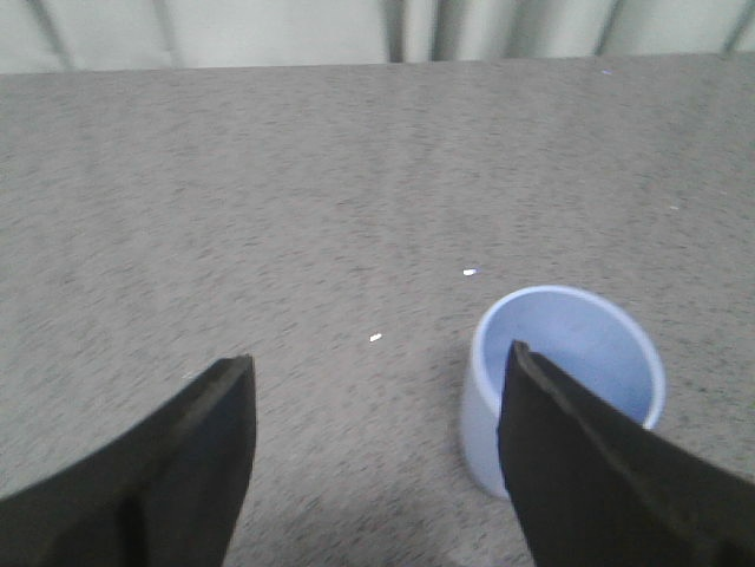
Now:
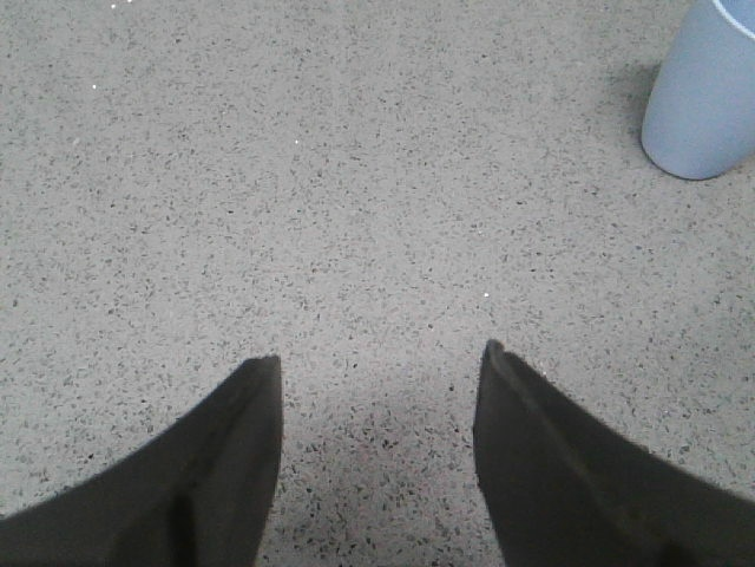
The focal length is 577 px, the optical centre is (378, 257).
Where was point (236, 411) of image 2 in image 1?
on the gripper
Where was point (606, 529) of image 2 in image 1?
on the gripper
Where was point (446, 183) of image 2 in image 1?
hidden
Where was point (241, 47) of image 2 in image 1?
[308, 260]
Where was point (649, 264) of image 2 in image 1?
hidden
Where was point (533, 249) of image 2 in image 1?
hidden
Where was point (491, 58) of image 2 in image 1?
hidden
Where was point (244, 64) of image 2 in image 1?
[310, 277]
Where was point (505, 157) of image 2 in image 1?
hidden
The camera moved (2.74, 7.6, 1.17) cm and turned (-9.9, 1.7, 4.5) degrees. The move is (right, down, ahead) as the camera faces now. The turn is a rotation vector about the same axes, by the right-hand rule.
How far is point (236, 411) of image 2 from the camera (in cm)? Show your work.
Match in image 1: it moves with the camera, so can't triangulate
Depth ≈ 9.2 cm
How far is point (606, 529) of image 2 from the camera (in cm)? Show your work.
Match in image 1: it moves with the camera, so can't triangulate
Depth ≈ 6.8 cm
